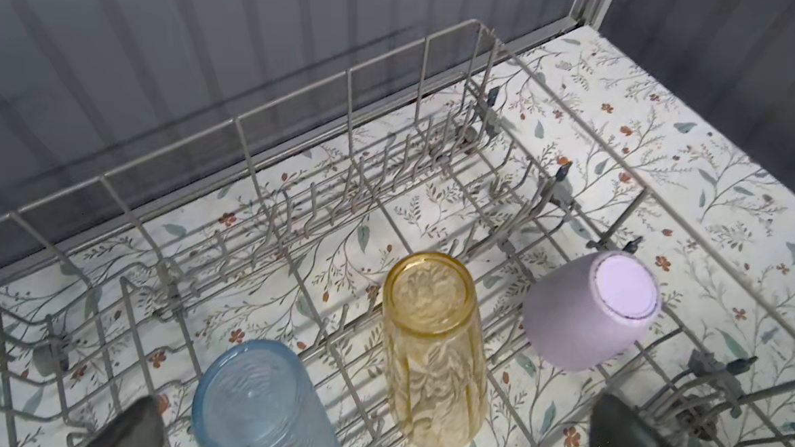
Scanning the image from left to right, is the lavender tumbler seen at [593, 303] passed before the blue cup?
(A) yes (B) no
B

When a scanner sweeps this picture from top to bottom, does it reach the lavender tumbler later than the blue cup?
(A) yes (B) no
B

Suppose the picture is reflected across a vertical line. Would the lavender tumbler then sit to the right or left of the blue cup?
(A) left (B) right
A

